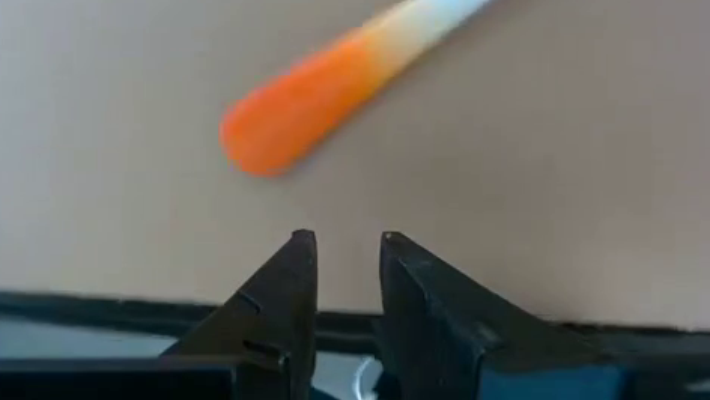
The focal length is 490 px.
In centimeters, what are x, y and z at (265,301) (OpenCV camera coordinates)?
(-1.3, 1.5, 7.0)

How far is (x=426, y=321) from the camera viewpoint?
0.079 m

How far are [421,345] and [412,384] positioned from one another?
0.033 feet

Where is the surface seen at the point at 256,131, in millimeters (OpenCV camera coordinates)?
(-34, -23, 162)

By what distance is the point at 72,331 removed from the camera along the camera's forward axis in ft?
0.681

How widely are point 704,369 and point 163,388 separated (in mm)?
39

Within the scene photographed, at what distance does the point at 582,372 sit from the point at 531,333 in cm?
2.2

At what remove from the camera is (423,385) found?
0.082 m

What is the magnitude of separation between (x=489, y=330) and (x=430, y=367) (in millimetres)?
16

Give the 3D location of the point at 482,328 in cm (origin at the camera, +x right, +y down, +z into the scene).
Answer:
(1.7, 1.7, 6.7)

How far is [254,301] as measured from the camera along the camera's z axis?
0.070 m

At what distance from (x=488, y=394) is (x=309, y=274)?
0.114 ft

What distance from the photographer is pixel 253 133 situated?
0.163 meters

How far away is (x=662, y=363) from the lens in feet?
0.126

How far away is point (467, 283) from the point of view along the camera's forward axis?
81 millimetres

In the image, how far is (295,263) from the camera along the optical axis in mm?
85

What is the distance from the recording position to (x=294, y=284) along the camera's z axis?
0.077 meters
